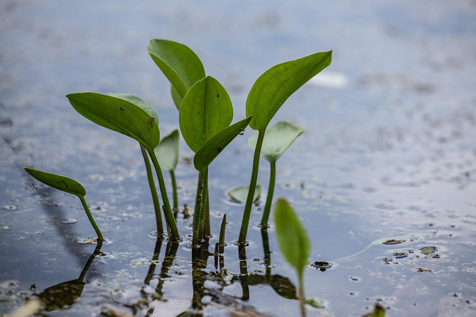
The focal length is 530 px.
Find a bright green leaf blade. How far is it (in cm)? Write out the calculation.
Position in the image: (117, 116)
Edges: (69, 94), (159, 136)
Span in pixels = √((159 − 69)² + (136 − 94)²) = 99 px
Actual span ≈ 8.4 cm
Distance = focal length × actual span ÷ span in pixels = 530 × 8.4 ÷ 99 = 45.0 cm
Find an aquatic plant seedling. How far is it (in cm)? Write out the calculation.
Position in the image: (270, 103)
Edges: (238, 240), (296, 59)
Span in pixels = √((296 − 238)² + (240 − 59)²) = 190 px
Actual span ≈ 16.2 cm
Distance = focal length × actual span ÷ span in pixels = 530 × 16.2 ÷ 190 = 45.2 cm
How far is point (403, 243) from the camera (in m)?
0.541
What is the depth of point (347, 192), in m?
0.662
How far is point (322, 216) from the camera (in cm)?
59.8
